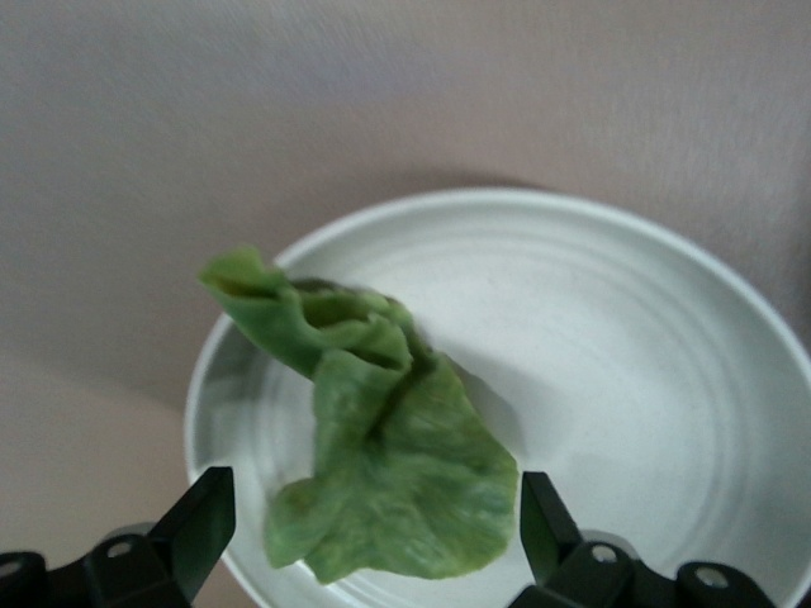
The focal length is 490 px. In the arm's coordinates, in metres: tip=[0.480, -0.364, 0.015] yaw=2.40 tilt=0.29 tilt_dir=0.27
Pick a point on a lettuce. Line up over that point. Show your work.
Lettuce: pixel (382, 468)
Going straight down, the gripper lands at: (378, 495)
Gap right in the picture ≈ 0.004 m
Gap up in the picture ≈ 0.017 m
Picture right, in the arm's axes = (cos(yaw), sin(yaw)) = (cos(2.40), sin(2.40)) = (-0.737, 0.675)
Picture up, in the arm's axes = (-sin(yaw), cos(yaw)) = (-0.675, -0.737)
Move = gap right * picture right + gap up * picture up = 0.004 * (-0.737, 0.675) + 0.017 * (-0.675, -0.737) = (-0.014, -0.010) m
New position = tip + move = (0.480, -0.364) + (-0.014, -0.010) = (0.466, -0.374) m
Distance to move = sqrt((-0.014)^2 + (-0.010)^2) = 0.017 m
Lined up before moving (within 0.02 m)? 0.017 < 0.02, so yes
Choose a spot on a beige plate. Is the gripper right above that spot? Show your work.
Beige plate: pixel (634, 329)
Going straight down, the gripper lands at: (378, 495)
Gap right in the picture ≈ 0.076 m
Gap up in the picture ≈ 0.059 m
Picture right, in the arm's axes = (cos(yaw), sin(yaw)) = (cos(2.40), sin(2.40)) = (-0.737, 0.675)
Picture up, in the arm's axes = (-sin(yaw), cos(yaw)) = (-0.675, -0.737)
Move = gap right * picture right + gap up * picture up = 0.076 * (-0.737, 0.675) + 0.059 * (-0.675, -0.737) = (-0.096, 0.008) m
New position = tip + move = (0.480, -0.364) + (-0.096, 0.008) = (0.384, -0.356) m
Distance to move = sqrt((-0.096)^2 + 0.008^2) = 0.096 m
Lined up (within 0.02 m)? 0.096 >= 0.02, so no
